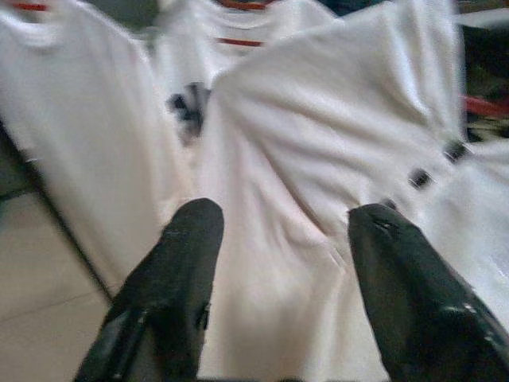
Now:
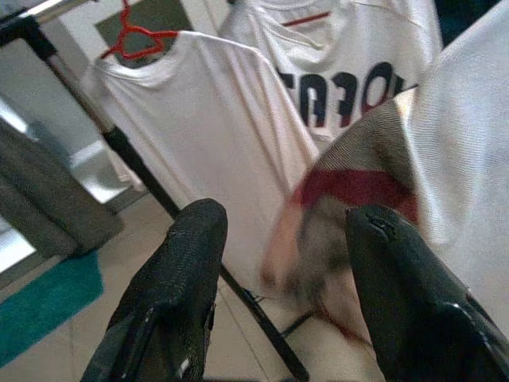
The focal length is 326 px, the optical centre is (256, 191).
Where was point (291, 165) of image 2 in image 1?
[157, 182]
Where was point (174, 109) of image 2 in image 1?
[56, 80]
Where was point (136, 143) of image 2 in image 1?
[14, 103]
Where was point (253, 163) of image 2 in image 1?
[132, 167]
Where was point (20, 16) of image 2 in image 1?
out of view
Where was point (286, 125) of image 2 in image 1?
[158, 137]
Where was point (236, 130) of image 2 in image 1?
[117, 126]
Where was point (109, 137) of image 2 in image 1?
out of view
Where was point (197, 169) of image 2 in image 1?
[78, 153]
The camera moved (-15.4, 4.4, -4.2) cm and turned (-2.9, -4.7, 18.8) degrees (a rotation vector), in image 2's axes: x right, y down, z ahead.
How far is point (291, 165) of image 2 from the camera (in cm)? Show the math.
Same point in image 1: (157, 182)
Lens distortion: small
Corrected for the turn = (157, 182) rotated by (2.9, 4.7, -18.8) degrees = (185, 194)
Shift in x = 185 − 291 = -106 px
Pixels from centre = 185 − 256 = -71 px
Depth = (focal length × move right − pixels from centre × move ahead) ÷ shift = (326 × (-15.4) − (-71) × (-4.2)) ÷ (-106) = (-5020.4 − 298.2) ÷ (-106) = -5318.6 ÷ (-106) = 50.2 cm
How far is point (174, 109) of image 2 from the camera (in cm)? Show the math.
Same point in image 1: (56, 80)
Lens distortion: small
Corrected for the turn = (56, 80) rotated by (2.9, 4.7, -18.8) degrees = (62, 132)
Shift in x = 62 − 174 = -112 px
Pixels from centre = 62 − 256 = -194 px
Depth = (focal length × move right − pixels from centre × move ahead) ÷ shift = (326 × (-15.4) − (-194) × (-4.2)) ÷ (-112) = (-5020.4 − 814.8) ÷ (-112) = -5835.2 ÷ (-112) = 52.1 cm
